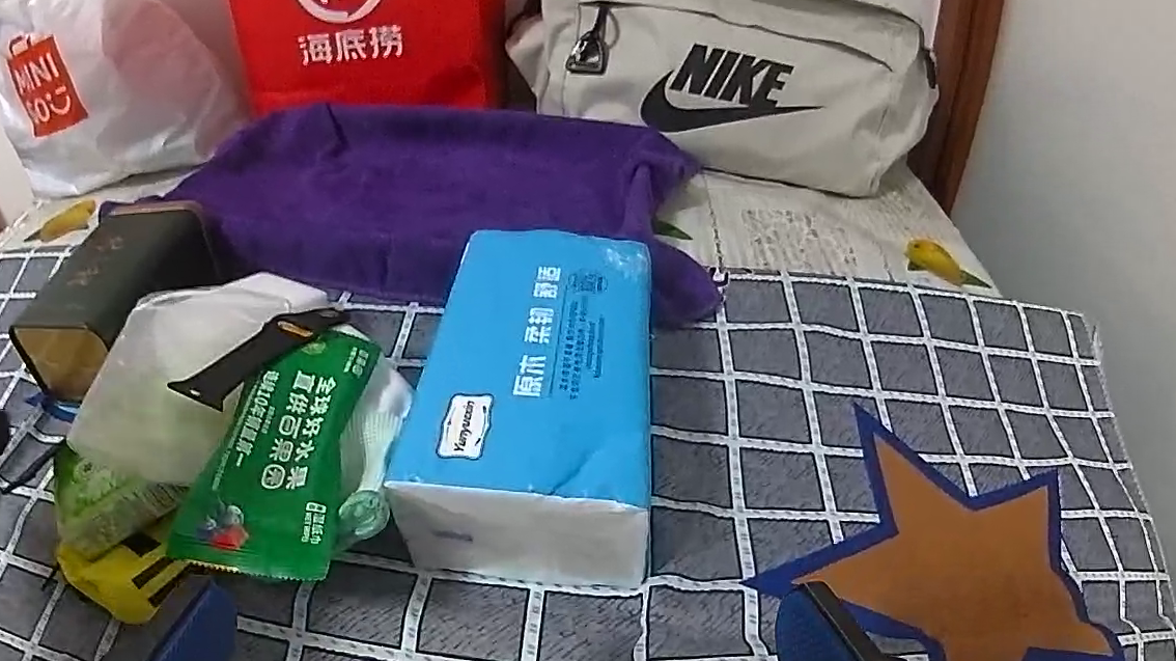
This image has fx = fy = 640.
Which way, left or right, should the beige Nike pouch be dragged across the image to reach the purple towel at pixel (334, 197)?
left
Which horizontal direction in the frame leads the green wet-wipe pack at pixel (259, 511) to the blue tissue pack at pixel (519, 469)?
right
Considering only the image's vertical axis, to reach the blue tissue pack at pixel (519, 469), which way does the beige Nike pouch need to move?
down
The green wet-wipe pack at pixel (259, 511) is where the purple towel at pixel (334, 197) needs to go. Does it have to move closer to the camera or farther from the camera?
closer
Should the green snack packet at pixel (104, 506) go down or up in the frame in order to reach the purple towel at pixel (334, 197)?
up
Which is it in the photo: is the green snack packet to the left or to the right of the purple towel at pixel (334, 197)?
left
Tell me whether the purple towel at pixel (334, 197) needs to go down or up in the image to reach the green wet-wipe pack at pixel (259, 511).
down
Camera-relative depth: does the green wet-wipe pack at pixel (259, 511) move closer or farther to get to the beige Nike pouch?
farther
